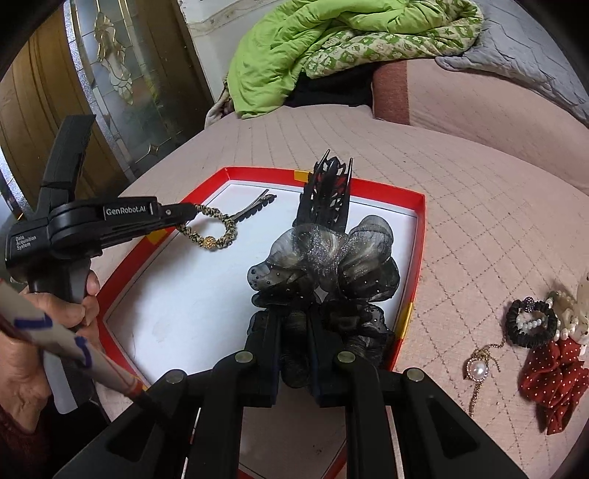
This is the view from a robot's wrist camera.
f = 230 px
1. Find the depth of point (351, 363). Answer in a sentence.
As far as I can tell, point (351, 363) is 0.07 metres from the camera.
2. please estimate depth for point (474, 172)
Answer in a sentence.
From the viewpoint of this photo, point (474, 172) is 0.24 metres away.
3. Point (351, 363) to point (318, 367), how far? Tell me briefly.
The 3D distance between point (351, 363) and point (318, 367) comes to 0.01 metres.
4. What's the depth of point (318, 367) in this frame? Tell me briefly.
Point (318, 367) has a depth from the camera of 0.07 metres.
